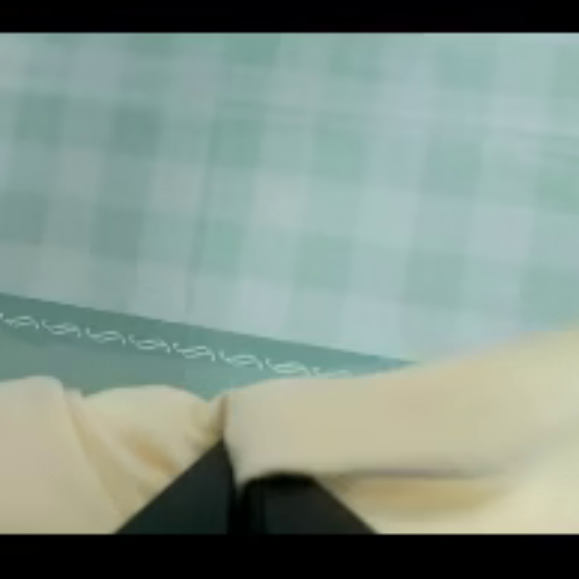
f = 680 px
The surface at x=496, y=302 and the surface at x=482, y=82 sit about 16.3 centimeters from each other.
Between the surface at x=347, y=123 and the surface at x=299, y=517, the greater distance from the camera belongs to the surface at x=347, y=123.
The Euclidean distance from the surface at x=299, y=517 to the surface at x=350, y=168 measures 39.9 centimeters.
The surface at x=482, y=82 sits 52.1 centimeters from the camera.
